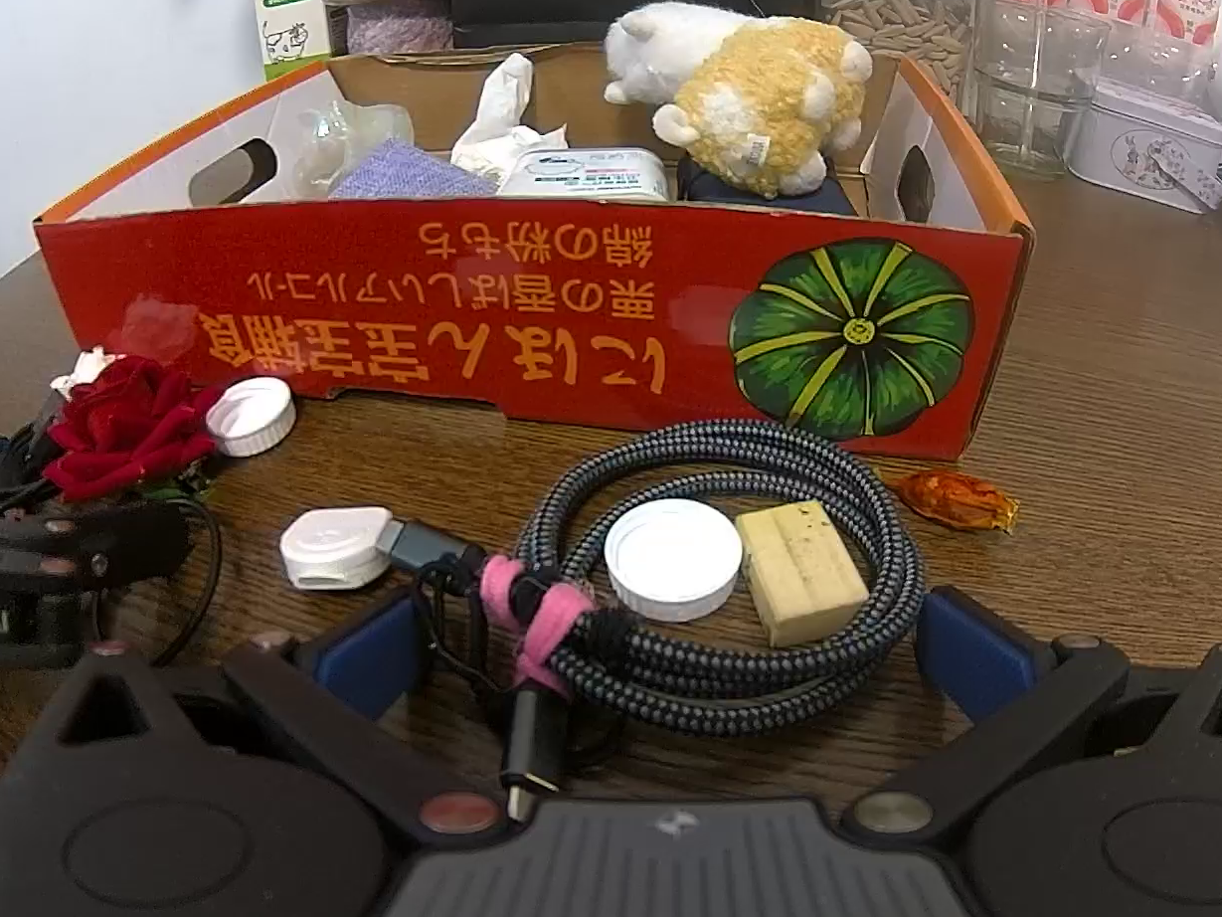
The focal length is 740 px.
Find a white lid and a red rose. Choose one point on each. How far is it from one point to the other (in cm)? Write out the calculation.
White lid: at (675, 553), depth ~ 16.1 cm
Red rose: at (128, 427), depth ~ 16.8 cm
Difference in the image plane ~ 15.9 cm
Depth difference = 16.8 - 16.1 = 0.7 cm
Straight-line distance = sqrt(difference in the image plane**2 + depth difference**2) = sqrt(15.9**2 + 0.7**2) = 15.9 cm
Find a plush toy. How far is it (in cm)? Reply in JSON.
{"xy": [780, 91], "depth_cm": 23.8}
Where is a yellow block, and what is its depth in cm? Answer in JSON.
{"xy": [807, 589], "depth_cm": 15.2}
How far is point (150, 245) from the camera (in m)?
0.186
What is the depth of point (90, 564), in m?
0.123
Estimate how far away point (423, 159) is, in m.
0.316
